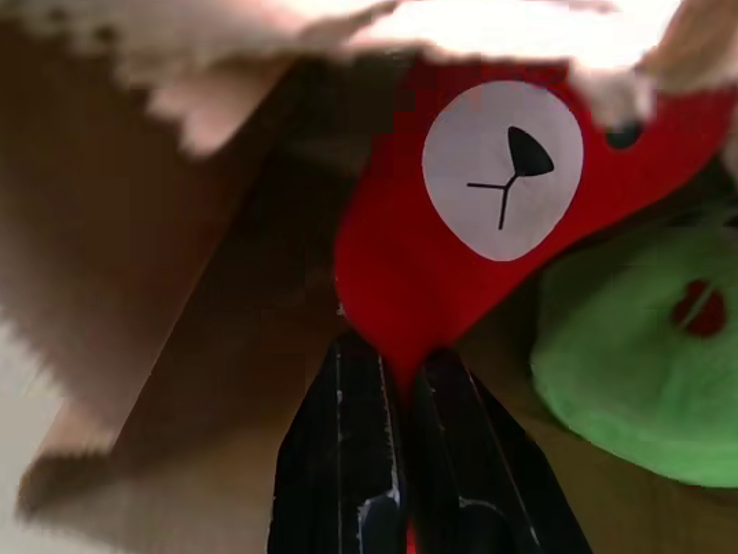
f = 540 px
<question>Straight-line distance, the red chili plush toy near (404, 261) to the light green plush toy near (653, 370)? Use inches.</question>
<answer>Somewhere around 2.9 inches.</answer>
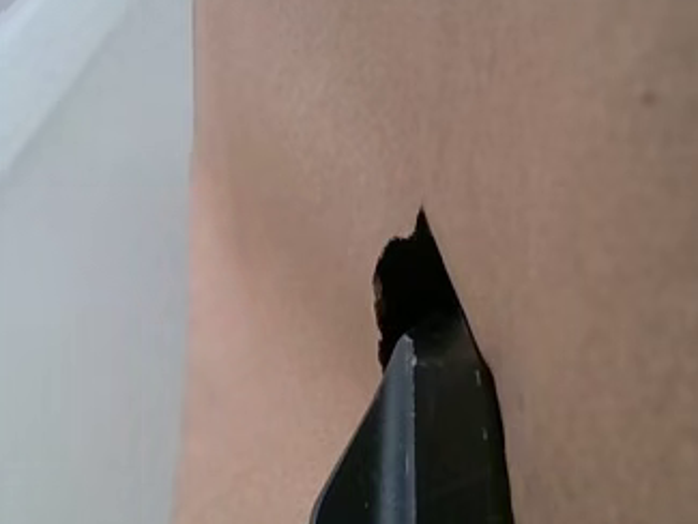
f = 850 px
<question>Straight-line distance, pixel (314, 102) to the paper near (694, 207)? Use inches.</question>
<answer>Somewhere around 2.6 inches.</answer>
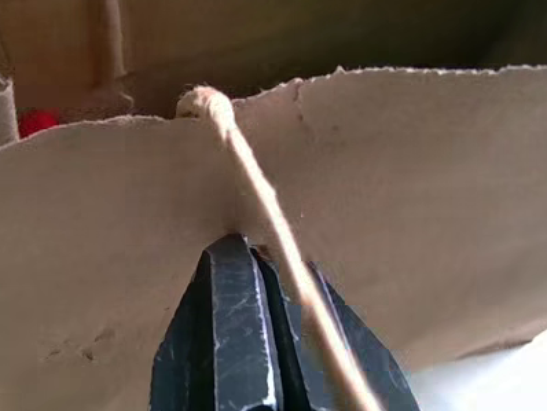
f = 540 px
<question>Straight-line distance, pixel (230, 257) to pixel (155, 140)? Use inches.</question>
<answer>Somewhere around 0.9 inches.</answer>
